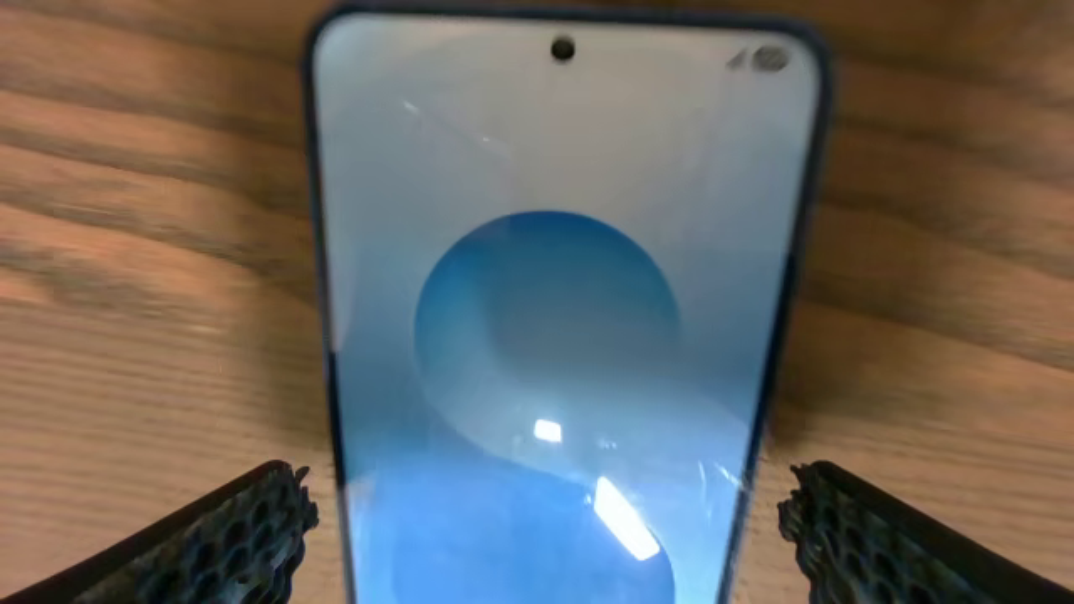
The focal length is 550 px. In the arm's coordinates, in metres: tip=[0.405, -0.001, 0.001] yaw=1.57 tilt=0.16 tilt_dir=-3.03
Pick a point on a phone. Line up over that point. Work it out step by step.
Phone: pixel (564, 156)
Where the gripper would land: (536, 489)
Offset right in the picture ≈ 0.003 m
Offset up in the picture ≈ 0.058 m
Picture right, in the arm's axes = (cos(yaw), sin(yaw)) = (cos(1.57), sin(1.57)) = (0.001, 1.000)
Picture up, in the arm's axes = (-sin(yaw), cos(yaw)) = (-1.000, 0.001)
Move = offset right × picture right + offset up × picture up = 0.003 × (0.001, 1.000) + 0.058 × (-1.000, 0.001) = (-0.058, 0.003) m
New position = tip + move = (0.405, -0.001) + (-0.058, 0.003) = (0.347, 0.002) m
Length of the move = √((-0.058)² + 0.003²) = 0.058 m
Already lined up (within 0.02 m)? 0.058 ≥ 0.02, so no
